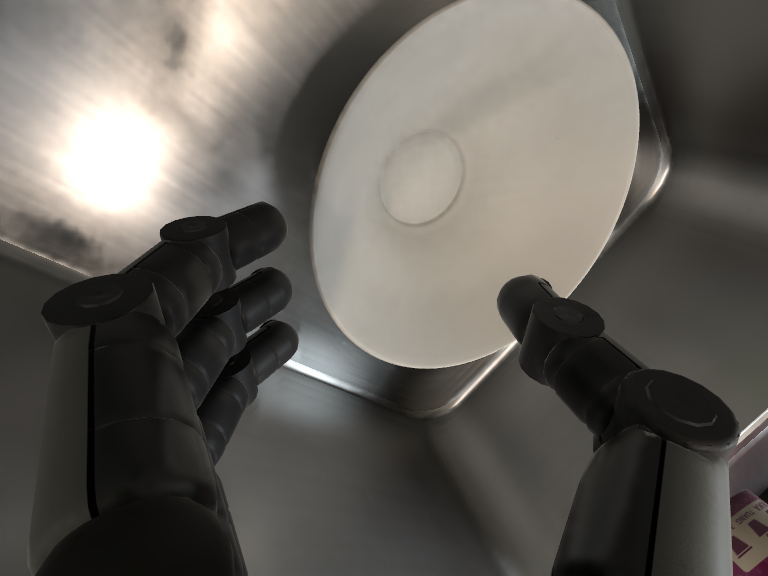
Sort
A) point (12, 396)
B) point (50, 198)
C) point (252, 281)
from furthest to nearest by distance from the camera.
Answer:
point (50, 198)
point (12, 396)
point (252, 281)

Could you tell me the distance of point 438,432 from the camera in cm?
39.1

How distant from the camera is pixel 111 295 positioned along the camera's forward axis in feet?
0.23

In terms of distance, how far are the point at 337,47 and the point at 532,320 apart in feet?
0.59

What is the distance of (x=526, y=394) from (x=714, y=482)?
32.3 centimetres

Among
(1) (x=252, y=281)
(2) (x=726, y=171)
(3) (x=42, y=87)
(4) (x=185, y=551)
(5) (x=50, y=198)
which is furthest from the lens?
(2) (x=726, y=171)

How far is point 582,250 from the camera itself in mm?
247

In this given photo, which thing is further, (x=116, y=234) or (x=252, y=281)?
(x=116, y=234)

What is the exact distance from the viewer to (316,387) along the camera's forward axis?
30.5cm

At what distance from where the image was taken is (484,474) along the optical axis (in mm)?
360

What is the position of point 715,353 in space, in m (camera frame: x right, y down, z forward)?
(0.254, 0.050, 0.297)

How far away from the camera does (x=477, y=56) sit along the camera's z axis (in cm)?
18.1

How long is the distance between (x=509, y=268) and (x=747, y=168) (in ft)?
0.73

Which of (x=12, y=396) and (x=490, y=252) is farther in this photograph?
(x=490, y=252)

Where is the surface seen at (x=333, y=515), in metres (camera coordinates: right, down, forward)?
(-0.028, 0.126, 0.215)

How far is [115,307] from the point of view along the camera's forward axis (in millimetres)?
69

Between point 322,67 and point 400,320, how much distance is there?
147 millimetres

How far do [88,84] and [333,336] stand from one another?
20.4 centimetres

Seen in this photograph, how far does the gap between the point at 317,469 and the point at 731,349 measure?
1.029ft

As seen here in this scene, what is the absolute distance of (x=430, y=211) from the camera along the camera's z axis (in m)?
0.27

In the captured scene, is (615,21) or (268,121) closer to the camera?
(268,121)

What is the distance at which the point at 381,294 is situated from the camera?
9.08 inches

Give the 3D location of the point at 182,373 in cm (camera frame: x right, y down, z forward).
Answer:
(-3.4, 1.4, 6.5)
